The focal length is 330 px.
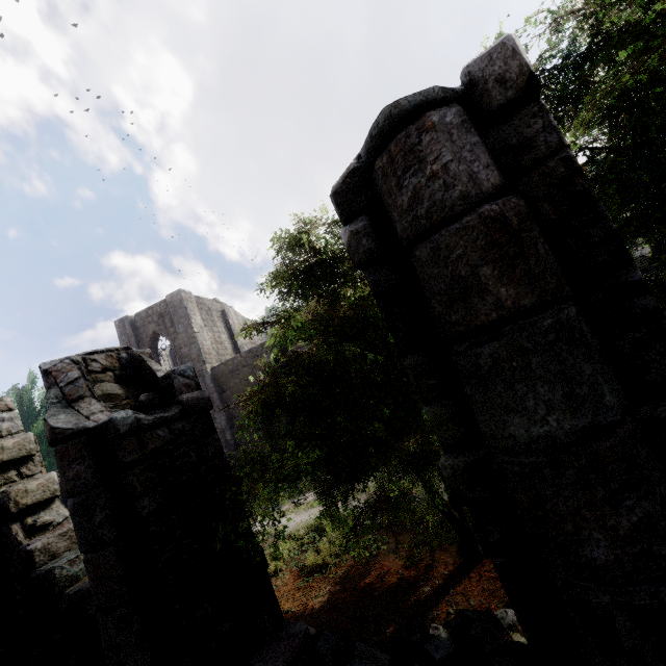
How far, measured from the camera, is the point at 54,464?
24531 mm

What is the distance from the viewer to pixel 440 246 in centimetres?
178

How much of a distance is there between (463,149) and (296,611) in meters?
9.31

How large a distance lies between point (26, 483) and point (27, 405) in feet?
89.3

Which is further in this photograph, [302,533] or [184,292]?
[184,292]

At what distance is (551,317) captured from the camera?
1.59 metres

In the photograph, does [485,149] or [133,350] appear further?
[133,350]

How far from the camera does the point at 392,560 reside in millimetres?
7934

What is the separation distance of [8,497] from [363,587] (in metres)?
7.05

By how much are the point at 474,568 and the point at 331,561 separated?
374 cm

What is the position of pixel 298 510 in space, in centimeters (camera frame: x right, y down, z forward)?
(-138, 704, 1321)

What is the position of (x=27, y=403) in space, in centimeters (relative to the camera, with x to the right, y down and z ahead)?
(-2379, 547, 2594)

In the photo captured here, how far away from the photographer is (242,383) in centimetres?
2208

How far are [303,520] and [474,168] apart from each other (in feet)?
42.7

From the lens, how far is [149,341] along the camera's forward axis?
23891 mm

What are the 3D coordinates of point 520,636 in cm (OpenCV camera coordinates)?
(278, 449, 493)

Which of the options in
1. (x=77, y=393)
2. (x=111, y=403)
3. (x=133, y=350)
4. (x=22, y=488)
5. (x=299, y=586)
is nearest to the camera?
(x=77, y=393)

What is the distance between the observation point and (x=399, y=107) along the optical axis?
6.00ft

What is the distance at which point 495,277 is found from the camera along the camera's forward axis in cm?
164

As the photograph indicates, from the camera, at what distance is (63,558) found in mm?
5398

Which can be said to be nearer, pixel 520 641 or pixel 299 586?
pixel 520 641

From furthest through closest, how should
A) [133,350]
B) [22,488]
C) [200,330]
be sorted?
[200,330], [22,488], [133,350]

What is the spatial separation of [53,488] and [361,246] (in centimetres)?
765
